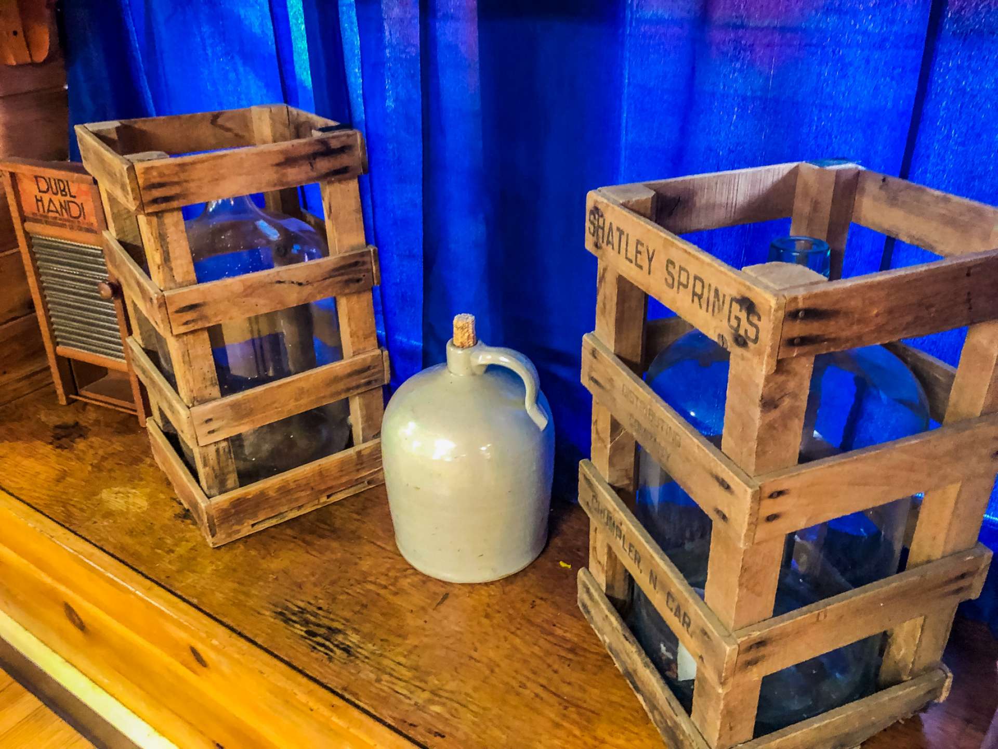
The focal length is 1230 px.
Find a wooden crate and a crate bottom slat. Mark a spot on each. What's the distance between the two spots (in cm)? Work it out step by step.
Wooden crate: at (189, 306), depth ≈ 125.9 cm
Crate bottom slat: at (268, 490), depth ≈ 138.2 cm
Difference in the image plane ≈ 20.9 cm
Depth difference = 138.2 − 125.9 = 12.3 cm
Straight-line distance = √(difference in the image plane² + depth difference²) = √(20.9² + 12.3²) = 24.3 cm
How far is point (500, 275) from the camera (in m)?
1.431
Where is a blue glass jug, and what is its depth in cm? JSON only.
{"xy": [811, 552], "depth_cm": 116.7}
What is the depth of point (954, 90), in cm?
109.5
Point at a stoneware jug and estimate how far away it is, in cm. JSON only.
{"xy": [469, 462], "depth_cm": 124.3}
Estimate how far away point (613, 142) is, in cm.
127.7
